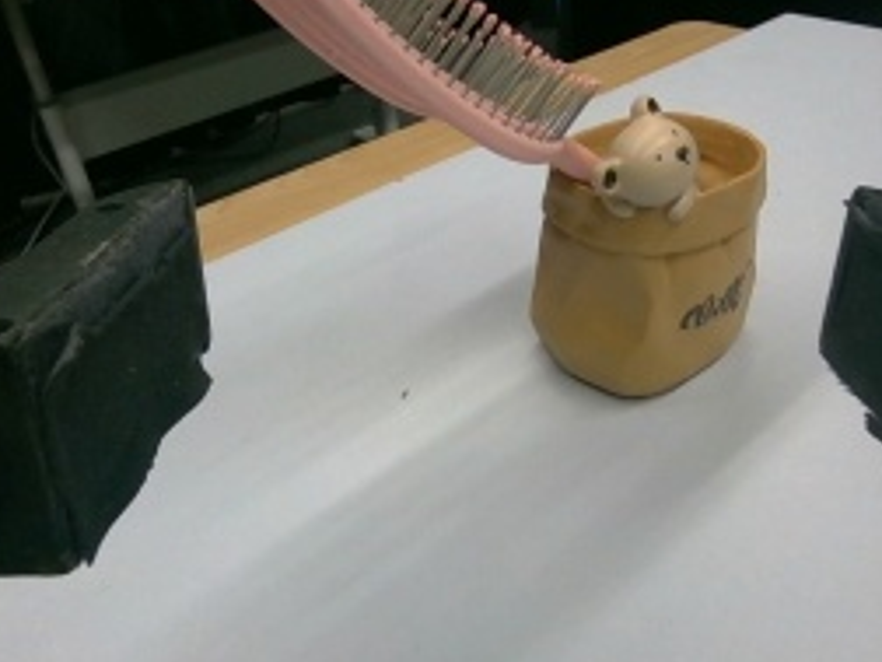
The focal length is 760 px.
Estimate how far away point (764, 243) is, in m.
0.351
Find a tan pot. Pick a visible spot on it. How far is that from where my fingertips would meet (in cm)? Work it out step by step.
Where the fingertips would meet: pixel (495, 223), depth ≈ 10.8 cm
Tan pot: pixel (645, 281), depth ≈ 24.6 cm
Ahead = object depth − fingertip depth = 24.6 − 10.8 = 13.8 cm
Right of the fingertips ≈ 5.5 cm
Down from the fingertips ≈ 1.3 cm
Distance = √(ahead² + right² + down²) = √(13.8² + 5.5² + 1.3²) = 14.9 cm
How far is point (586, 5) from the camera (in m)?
1.536
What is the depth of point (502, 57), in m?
0.198
